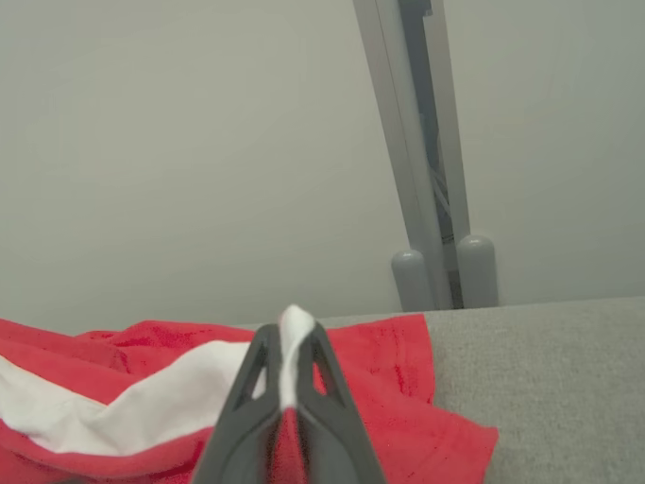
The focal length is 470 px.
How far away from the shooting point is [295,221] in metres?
0.56

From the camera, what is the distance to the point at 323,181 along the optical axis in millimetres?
523

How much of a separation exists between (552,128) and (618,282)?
0.19 metres

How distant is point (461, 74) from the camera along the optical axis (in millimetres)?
444

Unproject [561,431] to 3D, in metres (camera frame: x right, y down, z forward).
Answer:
(0.099, 0.078, 0.192)

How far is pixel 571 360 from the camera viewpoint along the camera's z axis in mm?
226

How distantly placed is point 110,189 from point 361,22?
36.9cm

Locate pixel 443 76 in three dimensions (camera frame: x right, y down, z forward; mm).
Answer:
(108, -148, 449)

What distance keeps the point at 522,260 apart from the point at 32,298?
2.512ft

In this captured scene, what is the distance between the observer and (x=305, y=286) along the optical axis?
2.001ft

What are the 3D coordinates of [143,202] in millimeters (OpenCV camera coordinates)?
(-233, -51, 594)

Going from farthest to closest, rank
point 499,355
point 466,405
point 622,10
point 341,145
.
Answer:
point 341,145 > point 622,10 > point 499,355 > point 466,405

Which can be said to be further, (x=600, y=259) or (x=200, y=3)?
(x=600, y=259)

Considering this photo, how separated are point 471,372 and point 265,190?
1.190 ft

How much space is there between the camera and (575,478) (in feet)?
0.56

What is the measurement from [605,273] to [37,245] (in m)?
0.76

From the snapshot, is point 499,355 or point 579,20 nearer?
point 499,355

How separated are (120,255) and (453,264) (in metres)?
0.46

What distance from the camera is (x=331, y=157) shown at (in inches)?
19.85

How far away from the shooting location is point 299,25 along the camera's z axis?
17.44 inches

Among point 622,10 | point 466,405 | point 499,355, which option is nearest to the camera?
point 466,405

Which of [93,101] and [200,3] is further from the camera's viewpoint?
[93,101]

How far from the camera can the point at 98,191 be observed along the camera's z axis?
0.60 metres
